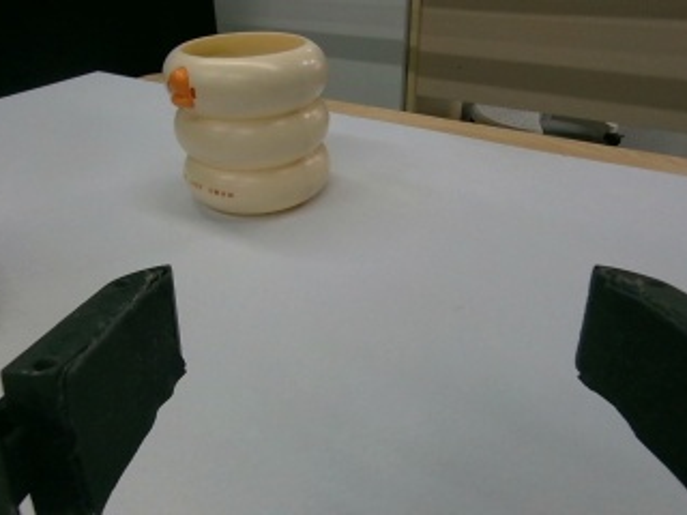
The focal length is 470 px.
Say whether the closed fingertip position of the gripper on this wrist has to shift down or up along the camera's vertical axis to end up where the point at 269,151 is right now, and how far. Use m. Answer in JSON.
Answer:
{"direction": "up", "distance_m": 0.071}

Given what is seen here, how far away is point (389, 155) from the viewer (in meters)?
0.39

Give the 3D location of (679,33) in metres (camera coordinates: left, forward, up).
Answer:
(-0.790, 1.102, 0.528)

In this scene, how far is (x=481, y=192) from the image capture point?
334 mm

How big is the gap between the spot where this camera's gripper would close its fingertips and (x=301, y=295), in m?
0.14

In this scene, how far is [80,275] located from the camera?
0.852 ft

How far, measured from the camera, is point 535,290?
0.24 metres

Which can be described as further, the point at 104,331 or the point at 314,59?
the point at 314,59

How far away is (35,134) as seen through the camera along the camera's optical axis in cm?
44.6

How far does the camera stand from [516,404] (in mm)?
187

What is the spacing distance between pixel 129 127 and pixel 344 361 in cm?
37.1

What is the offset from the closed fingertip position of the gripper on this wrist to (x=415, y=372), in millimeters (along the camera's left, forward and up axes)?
(-24, 88, -43)

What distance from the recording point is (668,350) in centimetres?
7.5

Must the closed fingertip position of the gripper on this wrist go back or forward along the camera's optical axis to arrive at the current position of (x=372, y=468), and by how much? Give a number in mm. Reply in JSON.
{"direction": "forward", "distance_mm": 52}

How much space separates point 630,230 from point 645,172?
0.322 feet

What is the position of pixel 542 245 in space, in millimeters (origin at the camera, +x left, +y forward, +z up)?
(-117, 277, 7)

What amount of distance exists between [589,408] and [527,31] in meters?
1.33

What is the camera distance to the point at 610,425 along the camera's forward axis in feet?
0.58

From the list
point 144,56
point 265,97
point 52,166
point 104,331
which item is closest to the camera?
point 104,331

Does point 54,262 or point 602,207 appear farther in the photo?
point 602,207

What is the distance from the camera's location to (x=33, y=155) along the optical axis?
1.322 ft

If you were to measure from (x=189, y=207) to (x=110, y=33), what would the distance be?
1.39 m

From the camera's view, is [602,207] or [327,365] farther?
[602,207]

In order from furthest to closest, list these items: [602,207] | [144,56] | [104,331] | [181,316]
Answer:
[144,56] > [602,207] > [181,316] > [104,331]

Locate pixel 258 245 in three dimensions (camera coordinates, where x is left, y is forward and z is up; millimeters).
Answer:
(51, 282, 7)

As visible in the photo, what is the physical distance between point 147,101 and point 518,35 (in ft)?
3.65

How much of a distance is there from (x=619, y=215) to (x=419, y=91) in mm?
1302
